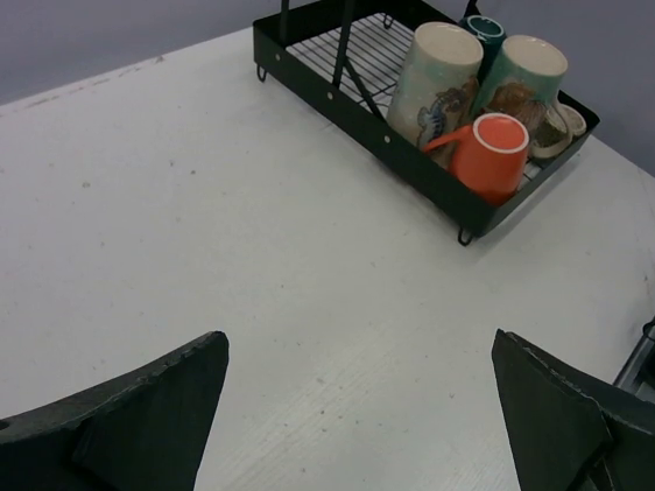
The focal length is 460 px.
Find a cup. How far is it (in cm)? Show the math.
Location: (436, 88)
Edges: (401, 74), (472, 98)
Apparent size = √((472 - 401)² + (98 - 74)²) = 75 px
True size ≈ 8.0 cm
Depth = focal length · true size / apparent size = 460 · 8.0 / 75 = 49.1 cm
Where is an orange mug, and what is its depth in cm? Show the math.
Location: (491, 156)
Edges: (461, 180), (513, 117)
Apparent size = √((513 - 461)² + (180 - 117)²) = 82 px
True size ≈ 8.1 cm
Depth = focal length · true size / apparent size = 460 · 8.1 / 82 = 45.4 cm
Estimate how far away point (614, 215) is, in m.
0.626
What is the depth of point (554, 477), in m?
0.102
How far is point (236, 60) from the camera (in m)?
0.637
